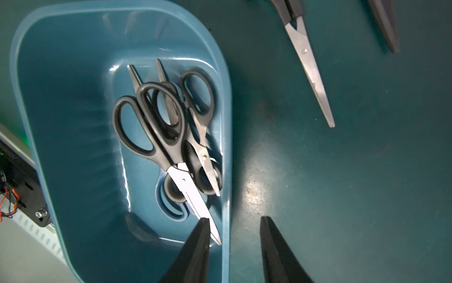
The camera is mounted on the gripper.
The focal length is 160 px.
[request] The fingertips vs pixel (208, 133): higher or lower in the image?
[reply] lower
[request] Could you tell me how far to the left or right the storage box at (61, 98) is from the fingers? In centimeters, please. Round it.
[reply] 15 left
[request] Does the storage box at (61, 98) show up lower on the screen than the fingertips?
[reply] no
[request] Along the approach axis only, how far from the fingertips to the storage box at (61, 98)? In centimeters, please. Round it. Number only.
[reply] 7
